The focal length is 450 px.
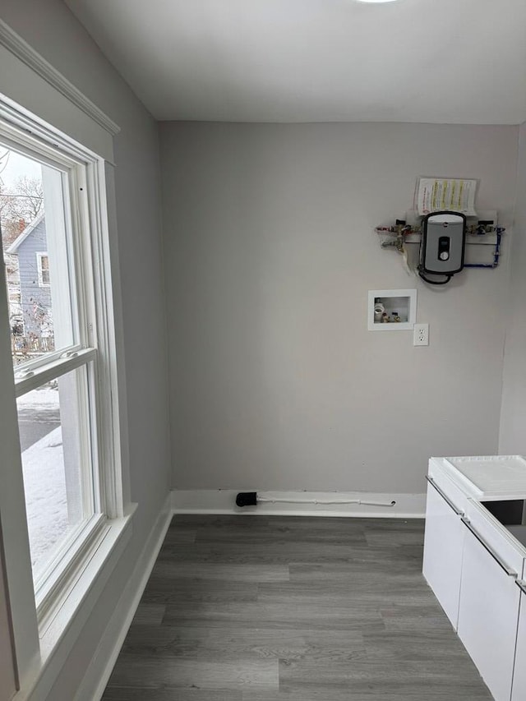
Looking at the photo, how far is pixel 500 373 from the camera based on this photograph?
108 inches

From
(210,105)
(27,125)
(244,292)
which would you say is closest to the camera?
(27,125)

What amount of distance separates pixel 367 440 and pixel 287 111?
1956 millimetres

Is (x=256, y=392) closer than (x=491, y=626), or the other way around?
(x=491, y=626)

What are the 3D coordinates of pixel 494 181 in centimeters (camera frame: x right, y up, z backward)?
(134, 98, -259)

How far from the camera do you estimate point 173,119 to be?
251 cm

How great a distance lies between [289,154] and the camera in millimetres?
2572

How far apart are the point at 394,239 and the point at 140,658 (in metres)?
2.40

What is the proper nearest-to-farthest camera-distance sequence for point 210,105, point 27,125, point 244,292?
1. point 27,125
2. point 210,105
3. point 244,292

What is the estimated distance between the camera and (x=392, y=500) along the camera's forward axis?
2.86 meters

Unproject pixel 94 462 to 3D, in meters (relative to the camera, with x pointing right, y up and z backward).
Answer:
(-0.68, -0.45, -1.80)

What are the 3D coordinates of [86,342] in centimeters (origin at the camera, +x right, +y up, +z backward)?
(-69, 3, -176)

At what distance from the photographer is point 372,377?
2752 millimetres

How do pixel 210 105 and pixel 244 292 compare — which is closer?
pixel 210 105

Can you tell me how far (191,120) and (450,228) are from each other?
158 centimetres

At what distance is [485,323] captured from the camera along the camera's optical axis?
2695 millimetres

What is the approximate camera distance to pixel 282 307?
2.70 m

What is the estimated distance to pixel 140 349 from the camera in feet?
7.25

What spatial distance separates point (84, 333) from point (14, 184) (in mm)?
611

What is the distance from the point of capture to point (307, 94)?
7.00ft

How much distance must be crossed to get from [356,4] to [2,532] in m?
1.78

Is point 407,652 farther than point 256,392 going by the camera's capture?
No

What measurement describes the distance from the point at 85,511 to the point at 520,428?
7.58 feet
